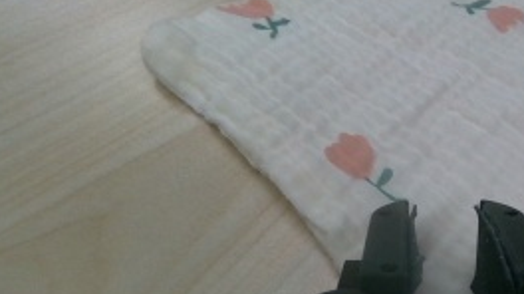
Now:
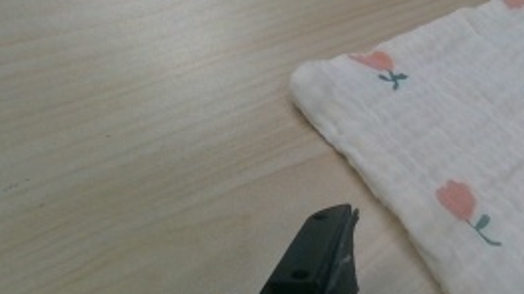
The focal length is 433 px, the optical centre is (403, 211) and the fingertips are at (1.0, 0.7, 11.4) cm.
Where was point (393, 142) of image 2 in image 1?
[273, 99]
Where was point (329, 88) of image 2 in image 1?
[189, 48]
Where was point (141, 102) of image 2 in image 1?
out of view
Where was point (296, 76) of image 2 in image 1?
[147, 39]
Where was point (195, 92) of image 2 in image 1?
[29, 80]
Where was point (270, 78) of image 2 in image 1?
[125, 49]
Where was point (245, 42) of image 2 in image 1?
[91, 12]
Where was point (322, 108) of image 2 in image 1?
[185, 73]
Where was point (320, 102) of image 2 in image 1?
[181, 66]
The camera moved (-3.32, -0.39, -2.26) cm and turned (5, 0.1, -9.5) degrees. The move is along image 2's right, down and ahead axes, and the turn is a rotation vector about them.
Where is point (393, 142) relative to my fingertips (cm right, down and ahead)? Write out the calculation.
Match in image 1: (273, 99)
Lens distortion: small
Corrected for the turn = (273, 99) rotated by (-5, -0.1, 9.5) degrees = (292, 119)
Shift in x = 292 - 393 = -101 px
Pixels from centre = 292 - 403 = -111 px
Depth = (focal length × move right - pixels from centre × move ahead) / shift = (433 × (-3.32) - (-111) × (-2.26)) / (-101) = (-1437.56 - 250.86) / (-101) = -1688.42 / (-101) = 16.7 cm
Right of the camera = (x - centre x) × depth / focal length = (393 - 403) × 16.7 / 433 = -0.4 cm
Down from the camera = (y - centre y) × depth / focal length = (142 - 211) × 16.7 / 433 = -2.7 cm
Offset = (right, down, depth) - fingertips = (-0.4, -2.7, 16.7) - (1.0, 0.7, 11.4) = (-1.4, -3.4, 5.3) cm
Is that point where the fingertips would close? no
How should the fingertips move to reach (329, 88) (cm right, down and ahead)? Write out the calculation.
Match in image 1: (189, 48)
Lens distortion: small
Corrected for the turn = (189, 48) rotated by (-5, -0.1, 9.5) degrees = (221, 58)
Shift in x = 221 - 329 = -108 px
Pixels from centre = 221 - 403 = -182 px
Depth = (focal length × move right - pixels from centre × move ahead) / shift = (433 × (-3.32) - (-182) × (-2.26)) / (-108) = (-1437.56 - 411.32) / (-108) = -1848.88 / (-108) = 17.1 cm
Right of the camera = (x - centre x) × depth / focal length = (329 - 403) × 17.1 / 433 = -2.9 cm
Down from the camera = (y - centre y) × depth / focal length = (88 - 211) × 17.1 / 433 = -4.9 cm
Offset = (right, down, depth) - fingertips = (-2.9, -4.9, 17.1) - (1.0, 0.7, 11.4) = (-3.9, -5.6, 5.7) cm
Is that point where the fingertips would close? no
